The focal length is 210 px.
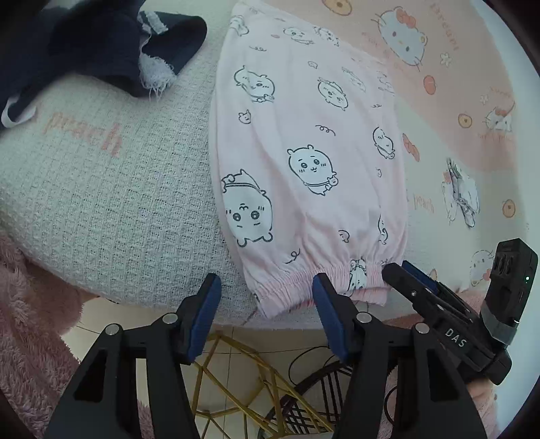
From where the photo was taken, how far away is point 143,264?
0.118 meters

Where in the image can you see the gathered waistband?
(297,287)

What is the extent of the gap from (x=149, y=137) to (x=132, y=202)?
0.165 feet

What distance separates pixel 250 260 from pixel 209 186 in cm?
5.8

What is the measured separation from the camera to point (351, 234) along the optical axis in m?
0.161

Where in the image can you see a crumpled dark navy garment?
(101, 50)

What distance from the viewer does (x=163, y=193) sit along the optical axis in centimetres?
12.7

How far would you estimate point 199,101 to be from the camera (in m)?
0.146

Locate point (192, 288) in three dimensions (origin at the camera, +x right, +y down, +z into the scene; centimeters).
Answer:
(-5.0, 4.3, 13.1)

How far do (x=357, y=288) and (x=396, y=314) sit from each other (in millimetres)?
101

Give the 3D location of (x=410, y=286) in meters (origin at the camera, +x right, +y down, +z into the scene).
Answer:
(0.135, 0.057, 0.153)

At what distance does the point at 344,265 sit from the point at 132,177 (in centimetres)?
17.1

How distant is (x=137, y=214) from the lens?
11.8cm

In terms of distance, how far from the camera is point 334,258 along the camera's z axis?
152 mm

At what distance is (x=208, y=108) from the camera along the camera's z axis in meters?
0.147

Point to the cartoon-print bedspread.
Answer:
(101,202)

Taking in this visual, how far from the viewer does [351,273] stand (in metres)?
0.156
